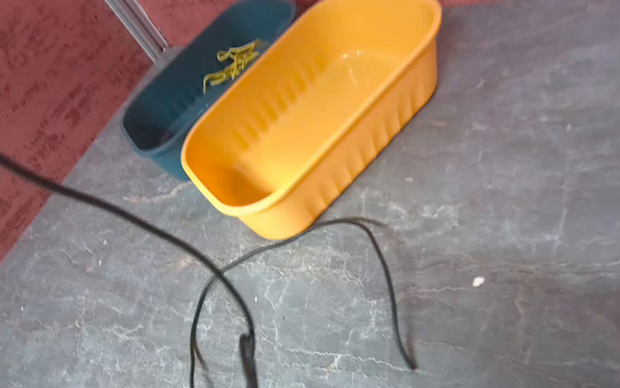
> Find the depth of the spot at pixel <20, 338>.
approx. 40.3 cm
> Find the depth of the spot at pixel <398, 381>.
approx. 22.0 cm
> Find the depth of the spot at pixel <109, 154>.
approx. 57.6 cm
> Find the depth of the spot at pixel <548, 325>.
approx. 20.8 cm
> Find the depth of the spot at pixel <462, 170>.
approx. 29.0 cm
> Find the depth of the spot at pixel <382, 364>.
approx. 22.8 cm
